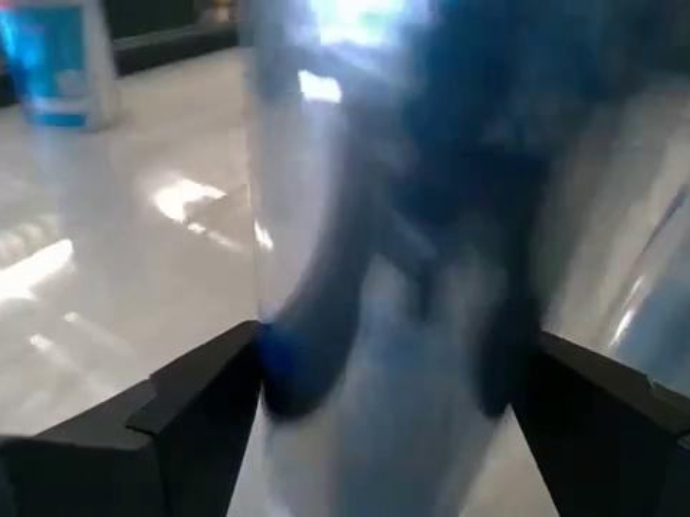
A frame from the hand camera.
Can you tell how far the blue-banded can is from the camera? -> 232 millimeters
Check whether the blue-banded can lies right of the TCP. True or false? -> False
